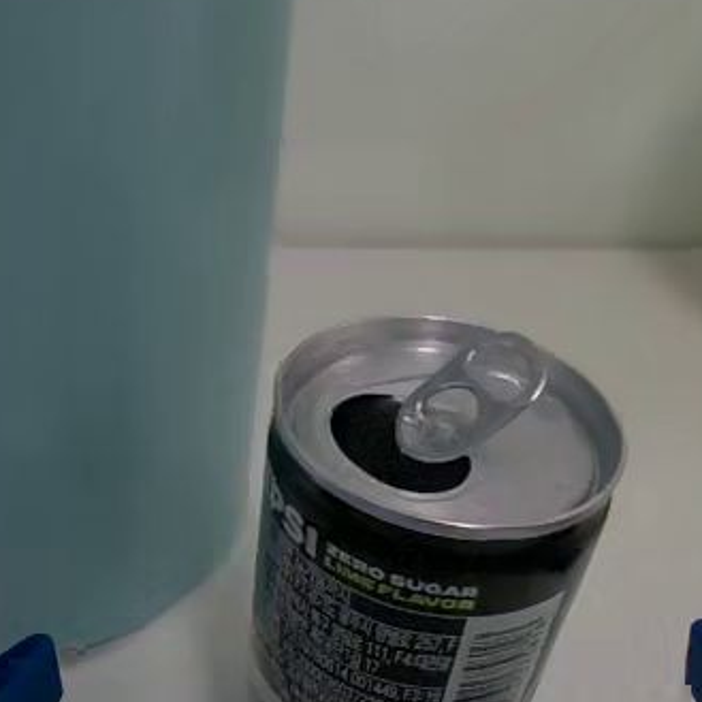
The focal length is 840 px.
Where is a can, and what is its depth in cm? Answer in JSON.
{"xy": [425, 583], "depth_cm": 10.7}
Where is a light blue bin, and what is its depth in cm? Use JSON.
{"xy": [65, 199], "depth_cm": 13.5}
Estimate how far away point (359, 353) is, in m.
0.135
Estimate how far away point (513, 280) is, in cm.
40.2
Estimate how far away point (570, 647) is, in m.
0.224
